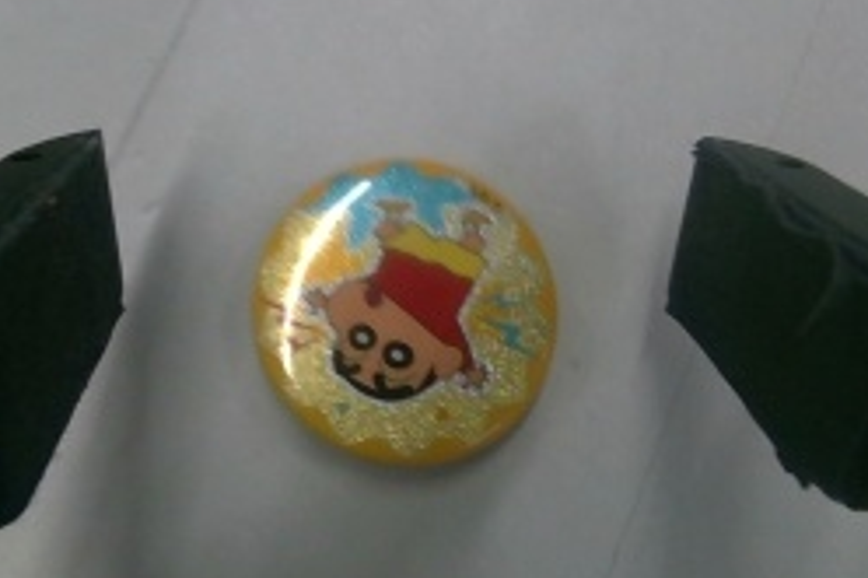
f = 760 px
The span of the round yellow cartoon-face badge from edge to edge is 4.3 cm.
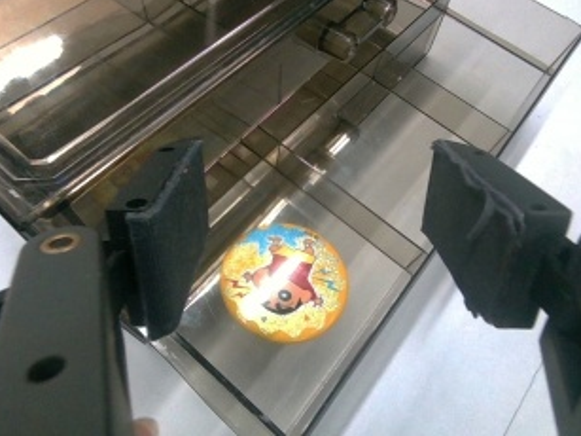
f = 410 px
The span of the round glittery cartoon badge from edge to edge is 4.1 cm.
